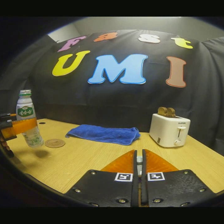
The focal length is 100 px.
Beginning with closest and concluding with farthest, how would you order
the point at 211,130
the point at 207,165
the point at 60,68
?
1. the point at 207,165
2. the point at 211,130
3. the point at 60,68

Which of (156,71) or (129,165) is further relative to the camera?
(156,71)

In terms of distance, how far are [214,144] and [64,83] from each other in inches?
47.12

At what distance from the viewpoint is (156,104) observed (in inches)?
22.25

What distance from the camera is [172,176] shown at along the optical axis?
54 millimetres

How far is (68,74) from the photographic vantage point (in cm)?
70.8

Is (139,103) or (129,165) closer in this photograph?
(129,165)

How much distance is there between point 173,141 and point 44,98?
3.416 ft

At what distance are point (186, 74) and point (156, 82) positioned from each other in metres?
0.238

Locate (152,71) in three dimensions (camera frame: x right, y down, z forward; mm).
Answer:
(239, -298, 559)

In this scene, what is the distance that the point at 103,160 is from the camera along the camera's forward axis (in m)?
0.273

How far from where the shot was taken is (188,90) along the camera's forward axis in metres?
0.511

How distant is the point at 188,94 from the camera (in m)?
0.515

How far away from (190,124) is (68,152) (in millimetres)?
703

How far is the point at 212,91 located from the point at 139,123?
57.6 cm

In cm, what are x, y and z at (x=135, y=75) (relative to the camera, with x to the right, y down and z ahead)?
(13.7, -25.6, 58.3)

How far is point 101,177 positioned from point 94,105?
0.607 m

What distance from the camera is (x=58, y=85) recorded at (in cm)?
73.8

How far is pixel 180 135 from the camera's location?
337 mm

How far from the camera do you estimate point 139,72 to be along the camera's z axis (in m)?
0.577

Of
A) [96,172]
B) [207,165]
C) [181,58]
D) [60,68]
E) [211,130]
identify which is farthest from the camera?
[60,68]

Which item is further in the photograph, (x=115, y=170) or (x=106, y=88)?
(x=106, y=88)

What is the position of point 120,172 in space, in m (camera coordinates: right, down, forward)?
(0.006, 0.062, 0.079)
